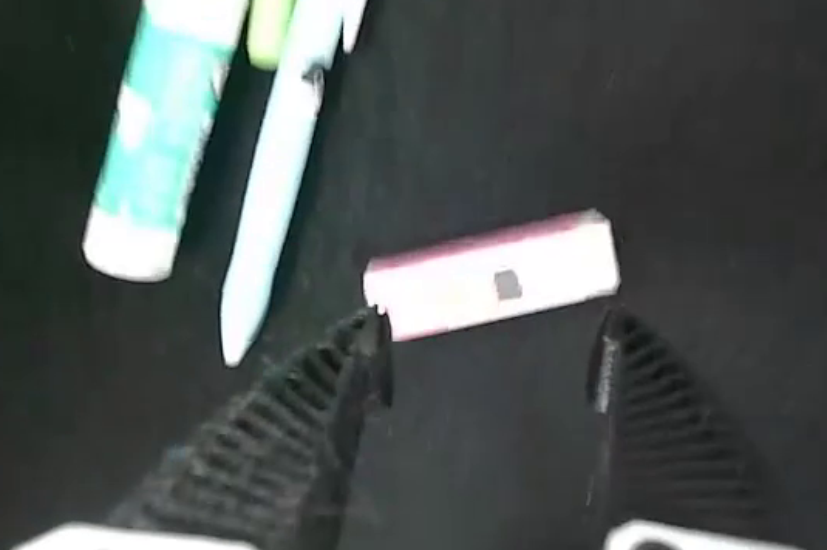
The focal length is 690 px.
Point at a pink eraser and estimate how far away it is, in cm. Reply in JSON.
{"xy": [490, 275], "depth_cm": 15.7}
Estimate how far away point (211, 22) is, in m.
0.151
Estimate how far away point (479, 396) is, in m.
0.182
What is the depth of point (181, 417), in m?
0.184
